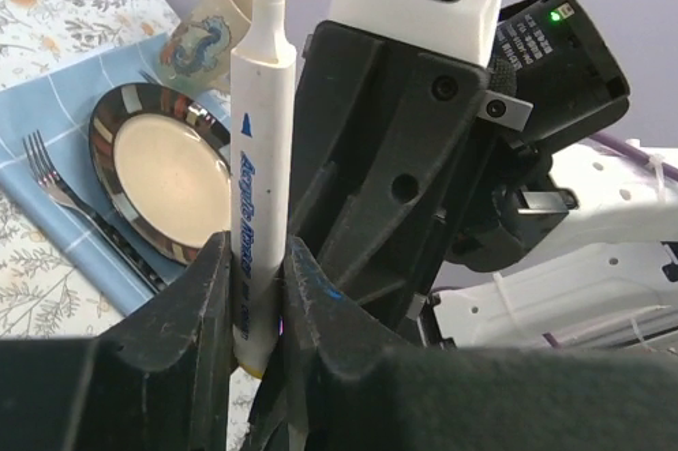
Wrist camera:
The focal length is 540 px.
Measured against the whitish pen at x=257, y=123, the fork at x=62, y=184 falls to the left in the image.
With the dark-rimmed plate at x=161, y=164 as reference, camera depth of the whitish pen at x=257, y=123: closer.
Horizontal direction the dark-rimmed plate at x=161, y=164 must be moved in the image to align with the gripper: right.
